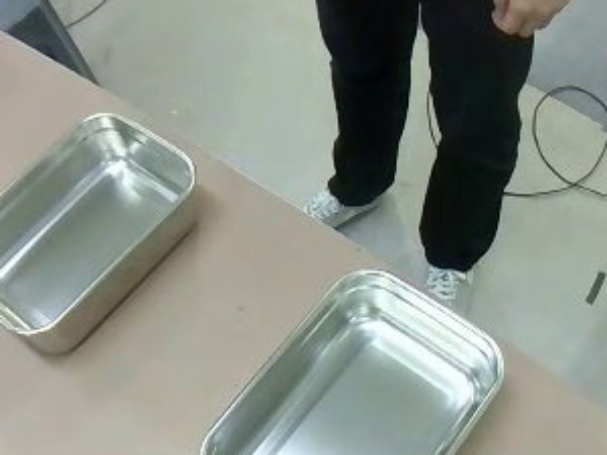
For this image, is the camera closer to the spot at pixel <484, 207> or not, when compared with the spot at pixel <168, 399>? Yes or no? No
What's the camera's distance to the spot at pixel <118, 338> (centimetres)? Use a full sentence. The spot at pixel <118, 338> is at a depth of 53.1 centimeters.
farther from camera: the spot at pixel <61, 288> than the spot at pixel <395, 73>? Yes or no? No
